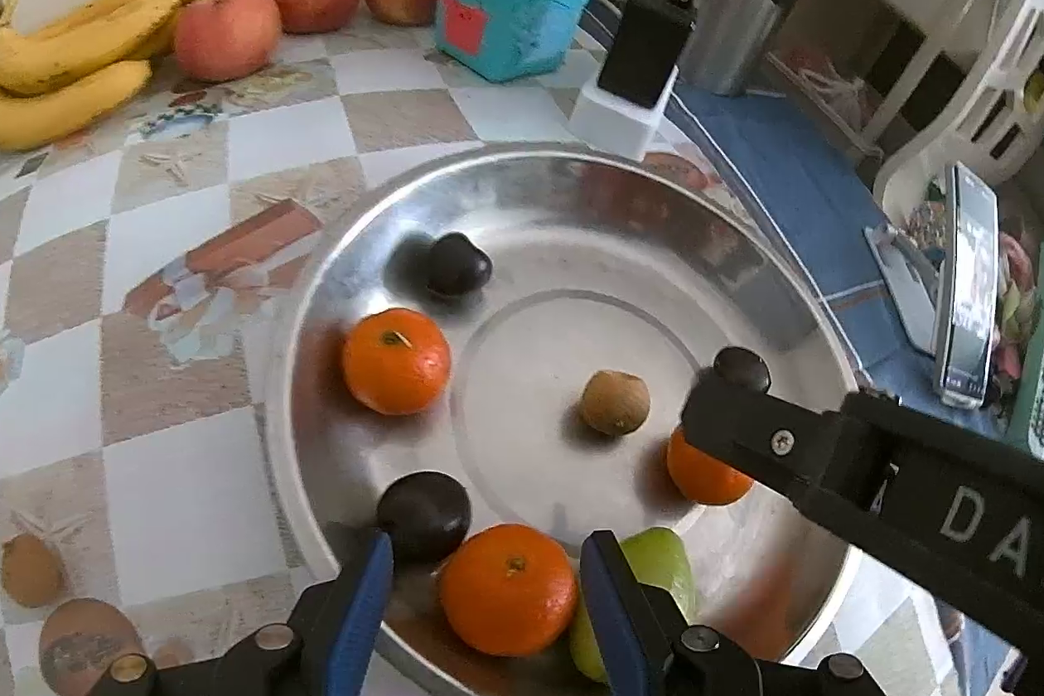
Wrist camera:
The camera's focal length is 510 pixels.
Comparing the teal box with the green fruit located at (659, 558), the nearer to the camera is the green fruit.
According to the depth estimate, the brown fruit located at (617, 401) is 175 mm from the camera.
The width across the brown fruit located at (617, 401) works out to 25 mm.
